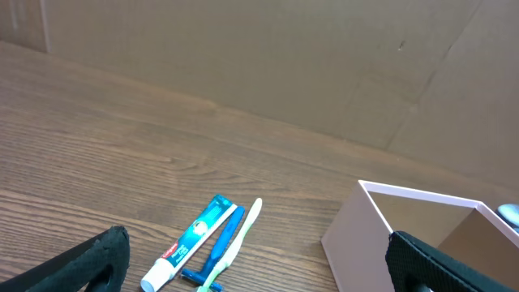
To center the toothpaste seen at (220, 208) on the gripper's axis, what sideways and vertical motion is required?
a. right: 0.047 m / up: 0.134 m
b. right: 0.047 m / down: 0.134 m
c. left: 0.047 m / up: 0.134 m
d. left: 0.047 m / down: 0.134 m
d.
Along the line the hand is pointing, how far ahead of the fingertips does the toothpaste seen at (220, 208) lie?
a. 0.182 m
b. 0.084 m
a.
